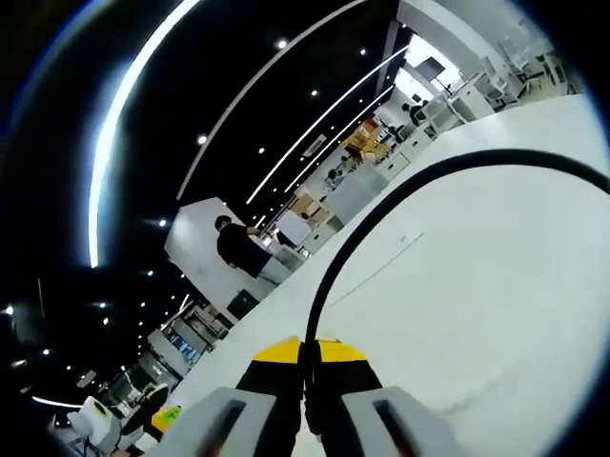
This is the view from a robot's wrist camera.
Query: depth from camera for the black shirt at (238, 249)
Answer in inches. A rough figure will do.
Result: 90 in
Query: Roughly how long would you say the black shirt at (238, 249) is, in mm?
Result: 706 mm
